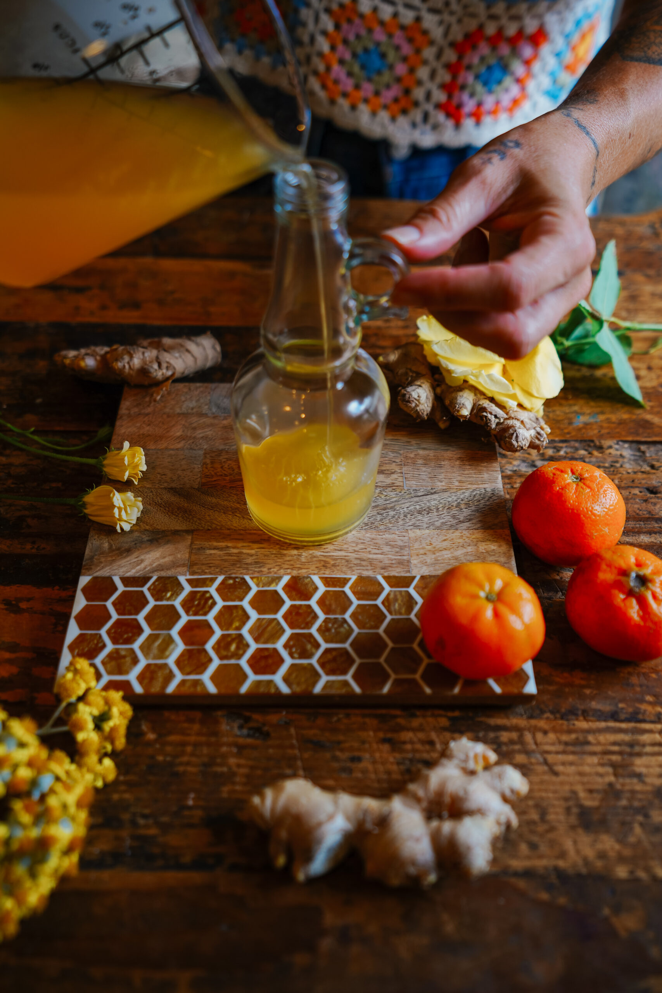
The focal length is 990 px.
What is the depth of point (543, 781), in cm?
49.3
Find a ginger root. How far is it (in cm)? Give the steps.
Location: (395, 821)
Endpoints: (270, 837), (524, 795)
Apparent span = √((524 − 270)² + (837 − 795)²) = 257 px
Physical span ≈ 11.9 cm
Depth = focal length × physical span ÷ apparent span = 990 × 11.9 ÷ 257 = 45.8 cm
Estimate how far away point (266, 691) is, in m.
0.52
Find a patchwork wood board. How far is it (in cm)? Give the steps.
Location: (274, 590)
Endpoints: (83, 574), (512, 566)
Apparent span = √((512 − 83)² + (574 − 566)²) = 429 px
Physical span ≈ 24.7 cm
Depth = focal length × physical span ÷ apparent span = 990 × 24.7 ÷ 429 = 57.0 cm
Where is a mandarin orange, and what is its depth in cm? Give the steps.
Location: (481, 621)
Endpoints: (423, 602), (544, 639)
Apparent span = √((544 − 423)² + (639 − 602)²) = 127 px
Physical span ≈ 6.5 cm
Depth = focal length × physical span ÷ apparent span = 990 × 6.5 ÷ 127 = 50.7 cm
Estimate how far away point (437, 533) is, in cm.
59.6
